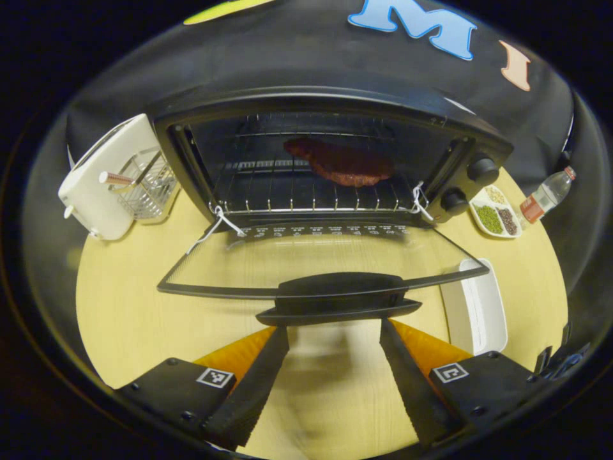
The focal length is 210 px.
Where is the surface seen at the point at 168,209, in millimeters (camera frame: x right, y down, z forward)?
(-227, -38, 277)

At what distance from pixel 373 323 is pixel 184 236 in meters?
0.272

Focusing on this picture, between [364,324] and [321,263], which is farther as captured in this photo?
[321,263]

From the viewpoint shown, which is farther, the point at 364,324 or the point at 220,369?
the point at 364,324

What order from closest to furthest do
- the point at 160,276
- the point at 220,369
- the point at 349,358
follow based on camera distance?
the point at 220,369, the point at 349,358, the point at 160,276

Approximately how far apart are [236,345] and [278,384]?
11.1cm

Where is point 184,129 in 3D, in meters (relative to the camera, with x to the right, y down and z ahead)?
(-0.104, -0.094, 0.127)

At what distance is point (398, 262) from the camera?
0.740ft

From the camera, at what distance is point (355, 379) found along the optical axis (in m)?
0.154

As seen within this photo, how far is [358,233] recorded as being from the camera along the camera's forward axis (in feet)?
0.809

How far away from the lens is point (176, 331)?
0.177 m

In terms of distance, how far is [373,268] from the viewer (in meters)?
0.222

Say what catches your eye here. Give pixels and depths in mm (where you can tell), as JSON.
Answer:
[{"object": "oven", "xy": [327, 128]}, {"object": "part-raised door", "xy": [321, 255], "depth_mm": 232}]

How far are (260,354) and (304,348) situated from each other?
0.101 metres

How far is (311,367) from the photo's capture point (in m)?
0.163

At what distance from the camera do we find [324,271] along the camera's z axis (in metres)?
0.221

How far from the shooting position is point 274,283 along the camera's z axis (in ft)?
0.694

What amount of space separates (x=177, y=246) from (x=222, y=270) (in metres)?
0.088
